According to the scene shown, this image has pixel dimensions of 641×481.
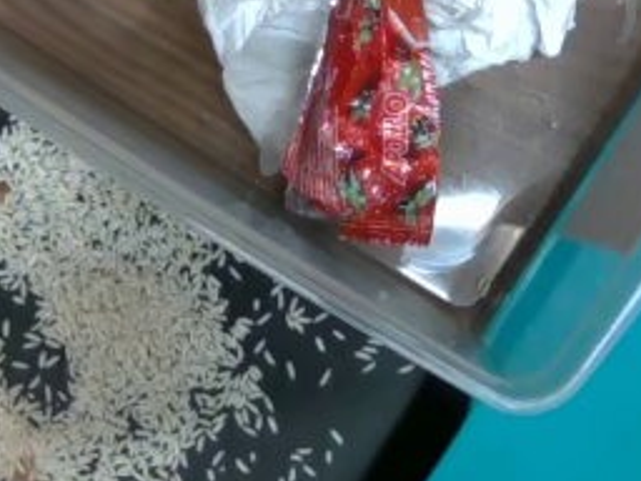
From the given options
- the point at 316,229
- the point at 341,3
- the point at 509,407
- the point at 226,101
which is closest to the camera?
the point at 509,407

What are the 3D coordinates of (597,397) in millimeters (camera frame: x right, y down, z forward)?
(110, 62, 324)

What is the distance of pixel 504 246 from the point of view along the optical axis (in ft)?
1.05

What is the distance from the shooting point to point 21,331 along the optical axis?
12.61 inches

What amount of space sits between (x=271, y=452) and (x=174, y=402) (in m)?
0.04

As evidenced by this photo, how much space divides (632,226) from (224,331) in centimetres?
15.8

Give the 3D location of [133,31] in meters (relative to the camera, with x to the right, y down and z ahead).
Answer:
(-0.073, -0.081, 0.315)

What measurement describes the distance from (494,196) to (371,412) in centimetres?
9.8

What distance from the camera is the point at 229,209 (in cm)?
24.9

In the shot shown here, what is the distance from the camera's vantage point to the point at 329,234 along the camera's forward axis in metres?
0.30

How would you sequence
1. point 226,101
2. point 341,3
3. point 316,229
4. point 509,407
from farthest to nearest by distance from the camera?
point 226,101 > point 316,229 > point 341,3 > point 509,407

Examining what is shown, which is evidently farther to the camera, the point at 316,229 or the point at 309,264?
the point at 316,229

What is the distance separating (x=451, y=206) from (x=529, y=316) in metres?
0.06

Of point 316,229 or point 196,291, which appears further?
point 196,291

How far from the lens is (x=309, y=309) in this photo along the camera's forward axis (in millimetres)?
321

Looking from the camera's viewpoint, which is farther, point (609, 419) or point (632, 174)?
point (609, 419)

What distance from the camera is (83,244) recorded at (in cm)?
31.8

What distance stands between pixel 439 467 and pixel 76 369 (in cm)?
14.9

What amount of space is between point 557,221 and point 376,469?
0.12 meters

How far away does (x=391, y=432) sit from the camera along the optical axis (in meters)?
0.33

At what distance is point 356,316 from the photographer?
229 millimetres

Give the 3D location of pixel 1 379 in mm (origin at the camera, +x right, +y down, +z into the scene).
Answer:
(-126, 55, 322)

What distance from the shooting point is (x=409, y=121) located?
264 mm
